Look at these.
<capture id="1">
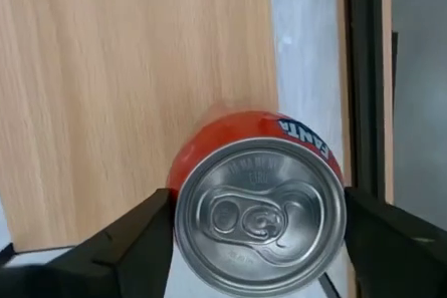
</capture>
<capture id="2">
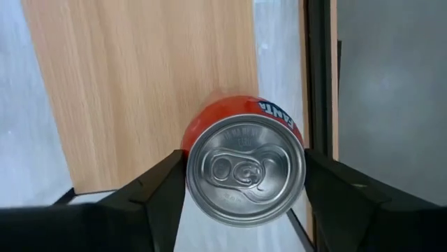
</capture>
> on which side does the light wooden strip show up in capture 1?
left
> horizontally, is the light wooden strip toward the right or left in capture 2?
left
